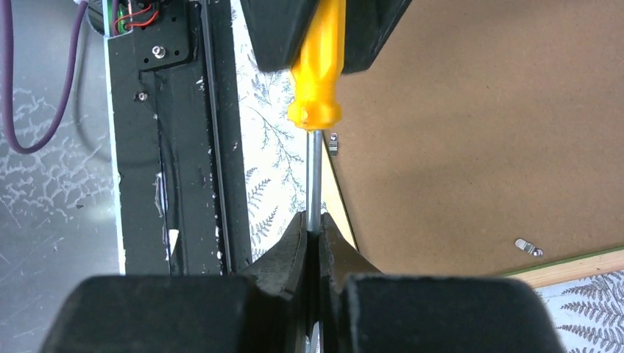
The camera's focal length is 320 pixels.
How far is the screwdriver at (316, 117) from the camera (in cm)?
10.0
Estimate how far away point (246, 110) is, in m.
0.345
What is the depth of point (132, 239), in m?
0.363
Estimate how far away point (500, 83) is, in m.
0.282
